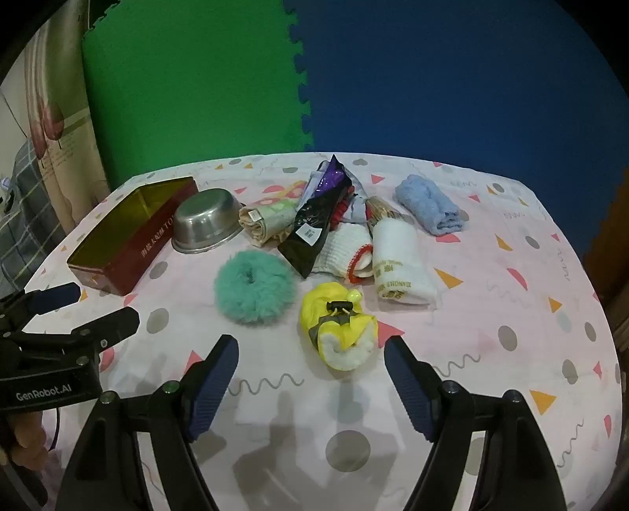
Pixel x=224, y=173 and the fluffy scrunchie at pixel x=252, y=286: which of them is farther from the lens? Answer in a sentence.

When pixel x=224, y=173 and the fluffy scrunchie at pixel x=252, y=286 are compared by camera distance, the farther is pixel x=224, y=173.

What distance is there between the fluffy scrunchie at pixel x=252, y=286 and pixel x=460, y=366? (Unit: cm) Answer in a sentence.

distance from the fluffy scrunchie at pixel x=252, y=286 to pixel x=460, y=366 is roughly 19.9 cm

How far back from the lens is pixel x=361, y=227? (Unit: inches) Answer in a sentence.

From the lens, pixel x=361, y=227 is about 10.1 in away.

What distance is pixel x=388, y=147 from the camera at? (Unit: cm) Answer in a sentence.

The estimated depth of pixel x=388, y=147 from the camera is 46.1 cm.

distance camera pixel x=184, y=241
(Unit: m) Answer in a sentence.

Measured from the camera, pixel x=184, y=241 is 0.300 m away.

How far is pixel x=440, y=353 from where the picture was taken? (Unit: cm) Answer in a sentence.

The z-distance from the camera to pixel x=440, y=353 is 17.9 cm.

